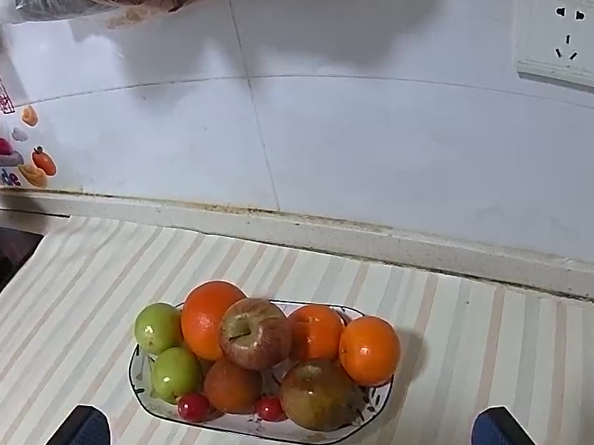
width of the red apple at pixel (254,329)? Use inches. 2.5 inches
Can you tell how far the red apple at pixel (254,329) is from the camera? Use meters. 0.377 meters
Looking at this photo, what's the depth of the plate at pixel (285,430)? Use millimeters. 400 millimeters
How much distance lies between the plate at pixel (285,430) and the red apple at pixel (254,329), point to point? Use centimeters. 10.3 centimeters
